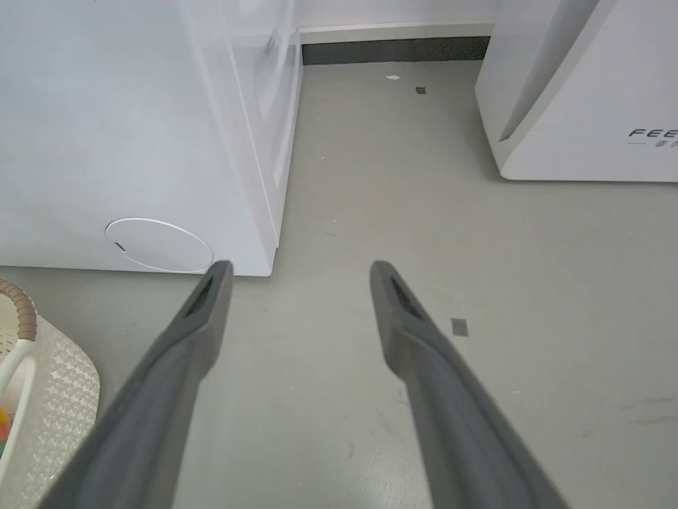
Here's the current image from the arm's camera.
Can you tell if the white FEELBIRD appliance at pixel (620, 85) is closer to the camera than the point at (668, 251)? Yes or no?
yes
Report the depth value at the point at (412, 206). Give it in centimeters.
50.8 cm
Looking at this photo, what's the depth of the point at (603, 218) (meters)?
0.493 m
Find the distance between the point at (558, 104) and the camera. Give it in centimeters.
40.0 cm
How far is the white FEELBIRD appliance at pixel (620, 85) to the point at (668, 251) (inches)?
9.0 in
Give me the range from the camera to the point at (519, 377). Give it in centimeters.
38.4 cm
